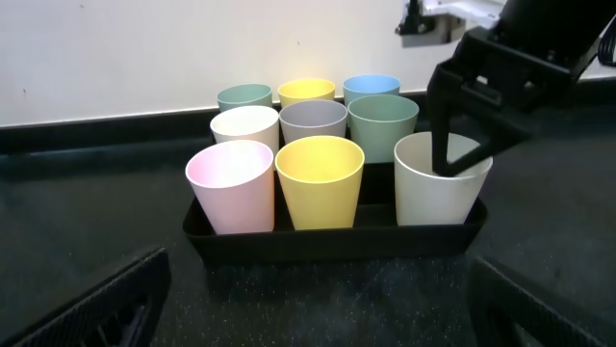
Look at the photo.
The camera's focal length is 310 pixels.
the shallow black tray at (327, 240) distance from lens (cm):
27
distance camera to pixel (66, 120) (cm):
51
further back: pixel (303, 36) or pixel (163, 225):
pixel (303, 36)
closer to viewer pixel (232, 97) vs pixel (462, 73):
pixel (462, 73)
